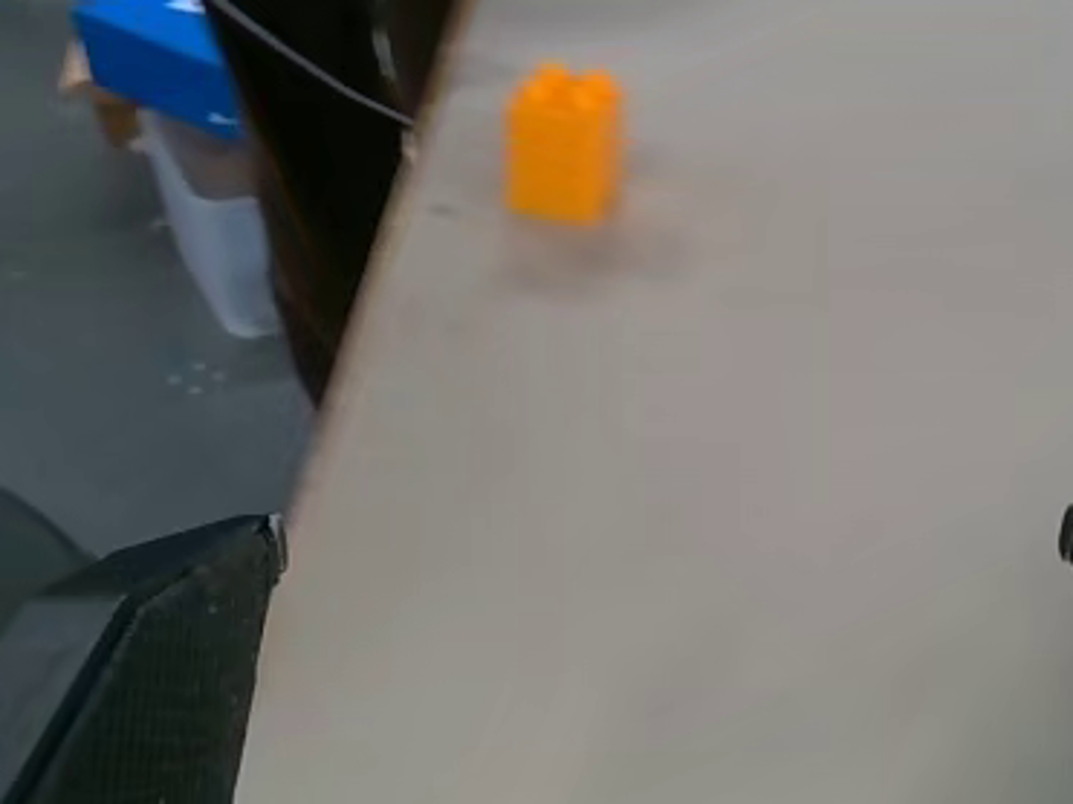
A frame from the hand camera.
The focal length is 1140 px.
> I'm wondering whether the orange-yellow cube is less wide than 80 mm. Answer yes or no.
Yes
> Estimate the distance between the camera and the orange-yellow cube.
363 mm
